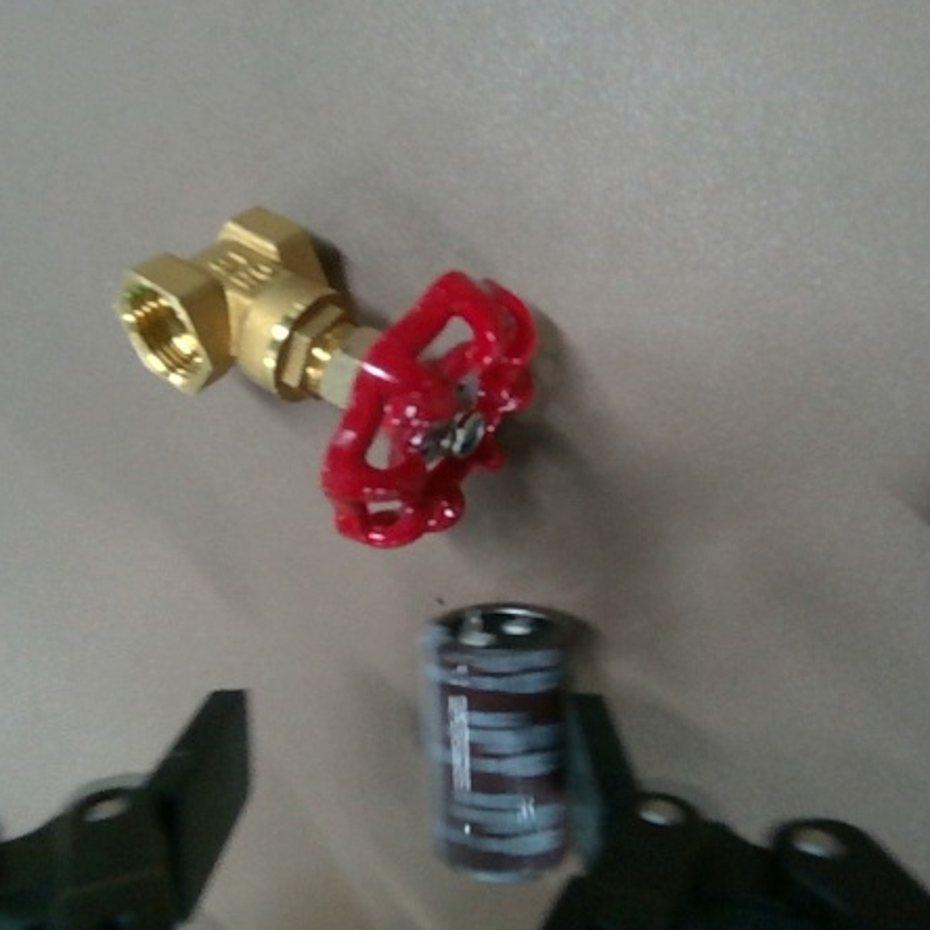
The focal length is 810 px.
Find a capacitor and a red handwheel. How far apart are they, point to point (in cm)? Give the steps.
Capacitor: at (501, 767), depth ≈ 14.9 cm
Red handwheel: at (373, 399), depth ≈ 13.2 cm
Offset in the image plane ≈ 7.0 cm
Depth offset = 14.9 - 13.2 = 1.7 cm
Straight-line distance = √(offset in the image plane² + depth offset²) = √(7.0² + 1.7²) = 7.2 cm
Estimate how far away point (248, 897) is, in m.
0.214
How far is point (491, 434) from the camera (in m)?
0.152
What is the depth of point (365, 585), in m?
0.186
